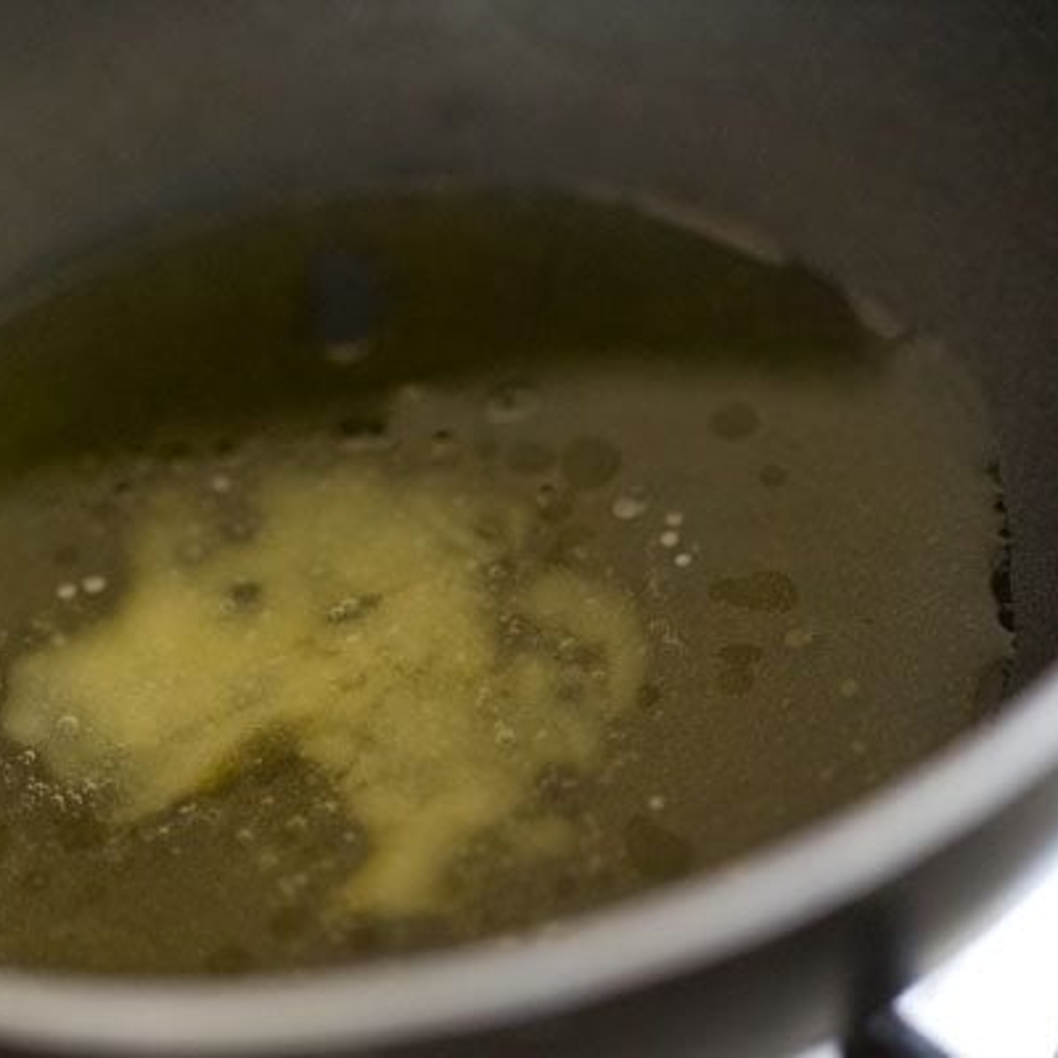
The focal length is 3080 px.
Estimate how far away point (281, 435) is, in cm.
36.7
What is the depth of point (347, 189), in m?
0.39
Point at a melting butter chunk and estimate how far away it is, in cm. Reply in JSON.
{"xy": [342, 670], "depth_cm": 33.9}
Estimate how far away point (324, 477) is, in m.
0.36
